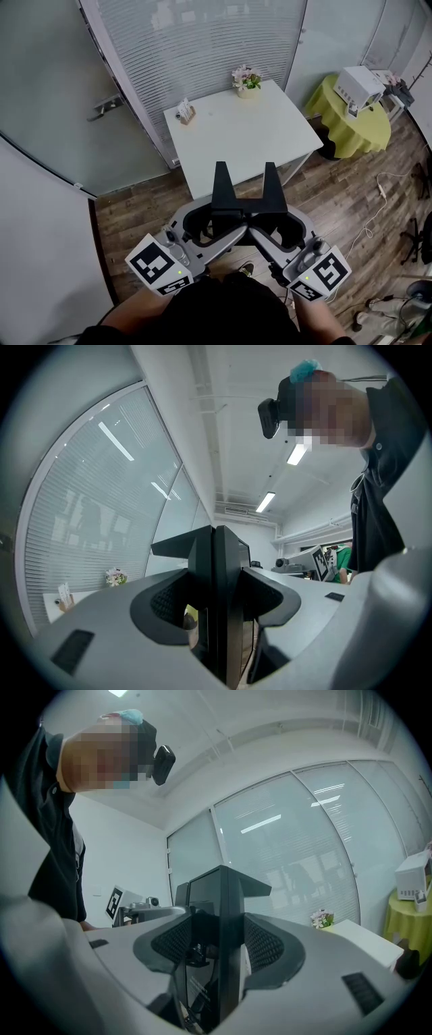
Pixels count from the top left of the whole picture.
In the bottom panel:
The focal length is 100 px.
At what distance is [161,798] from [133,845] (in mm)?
1393

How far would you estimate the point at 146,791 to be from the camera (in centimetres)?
154.1

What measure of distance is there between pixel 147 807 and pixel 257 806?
186.0cm

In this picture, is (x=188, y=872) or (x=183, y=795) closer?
(x=188, y=872)

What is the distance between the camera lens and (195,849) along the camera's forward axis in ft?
4.12

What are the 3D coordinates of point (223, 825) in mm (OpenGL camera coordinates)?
(70, 418, -1136)

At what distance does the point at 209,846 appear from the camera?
1.16m

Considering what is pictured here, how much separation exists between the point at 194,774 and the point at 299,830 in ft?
6.69

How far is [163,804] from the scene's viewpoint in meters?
1.89

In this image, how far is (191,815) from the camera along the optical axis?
4.535 feet

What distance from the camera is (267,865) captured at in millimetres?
851

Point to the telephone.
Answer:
[220, 925]

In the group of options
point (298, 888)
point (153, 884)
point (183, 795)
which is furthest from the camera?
point (183, 795)

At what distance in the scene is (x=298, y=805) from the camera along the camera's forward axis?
771 millimetres

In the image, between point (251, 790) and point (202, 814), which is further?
point (202, 814)

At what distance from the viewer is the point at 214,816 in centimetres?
118.9

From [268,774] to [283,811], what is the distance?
560 mm

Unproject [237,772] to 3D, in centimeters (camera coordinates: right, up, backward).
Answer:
(29.1, 124.8, -113.9)
